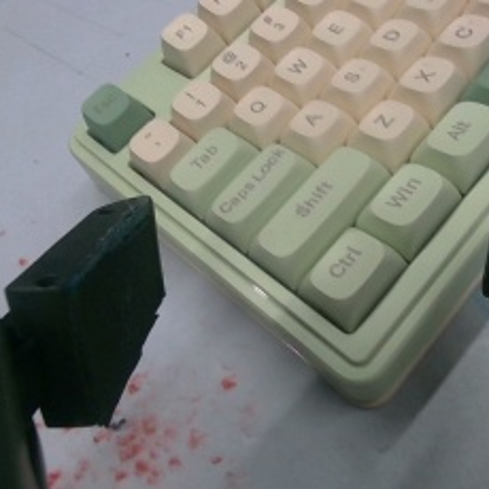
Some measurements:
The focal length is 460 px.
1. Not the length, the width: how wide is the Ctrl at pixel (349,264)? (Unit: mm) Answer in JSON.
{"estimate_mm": 21}
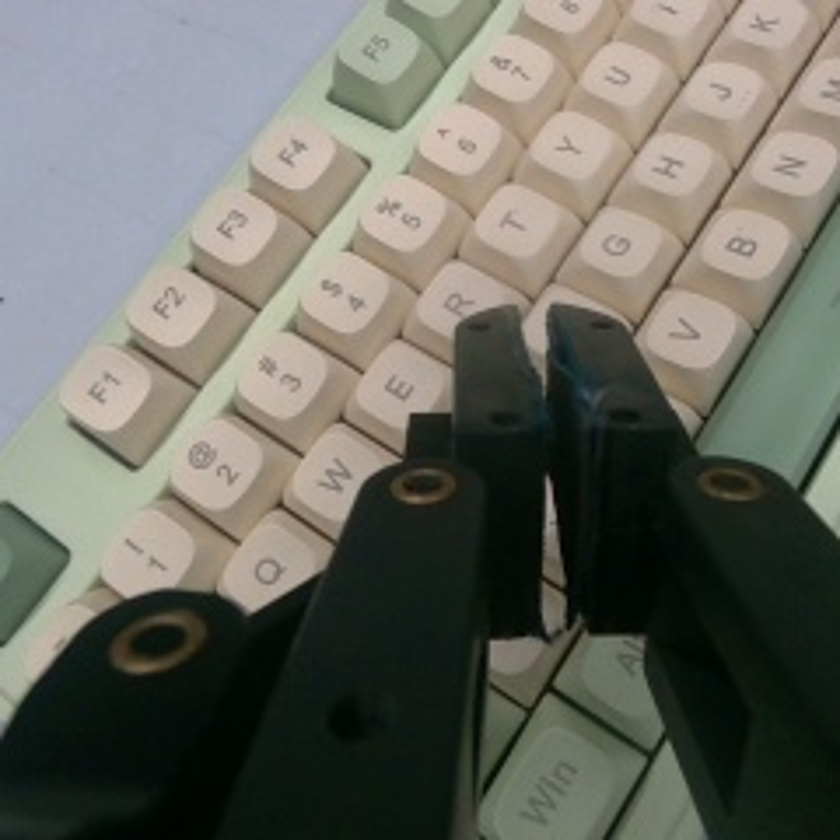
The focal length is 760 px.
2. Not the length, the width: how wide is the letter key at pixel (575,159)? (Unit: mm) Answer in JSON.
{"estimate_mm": 16}
